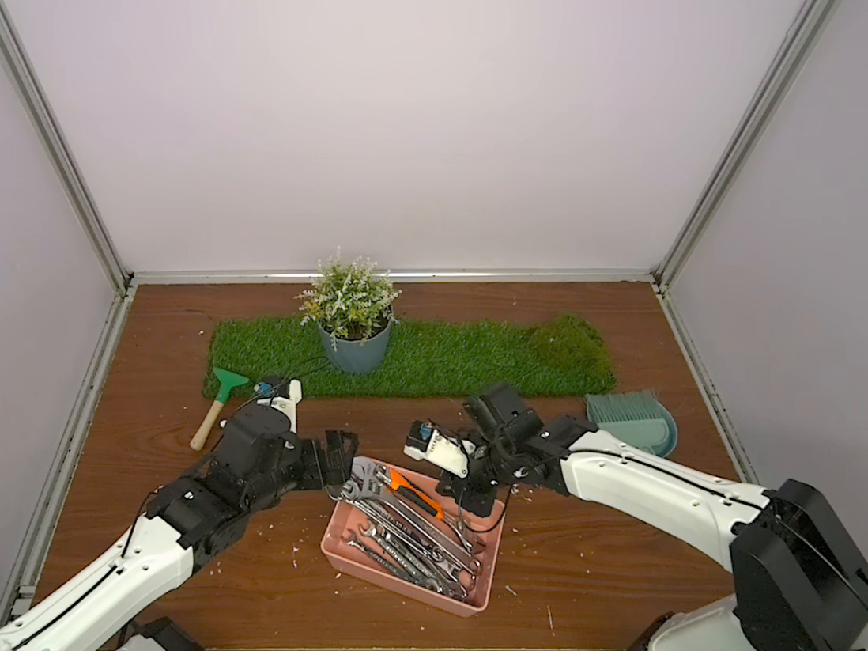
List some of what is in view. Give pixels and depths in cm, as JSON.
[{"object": "potted plant in grey pot", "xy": [351, 300], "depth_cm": 94.7}]
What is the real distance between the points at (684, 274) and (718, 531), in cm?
89.7
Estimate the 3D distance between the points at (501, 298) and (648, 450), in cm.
41.0
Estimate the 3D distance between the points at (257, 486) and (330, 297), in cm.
40.5
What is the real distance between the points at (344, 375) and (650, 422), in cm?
54.1
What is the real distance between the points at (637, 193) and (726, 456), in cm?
49.9
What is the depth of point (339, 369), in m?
1.06
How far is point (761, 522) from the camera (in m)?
0.47
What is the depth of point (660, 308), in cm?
119.5
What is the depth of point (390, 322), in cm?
98.2
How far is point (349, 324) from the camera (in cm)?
98.0
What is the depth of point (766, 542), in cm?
43.6
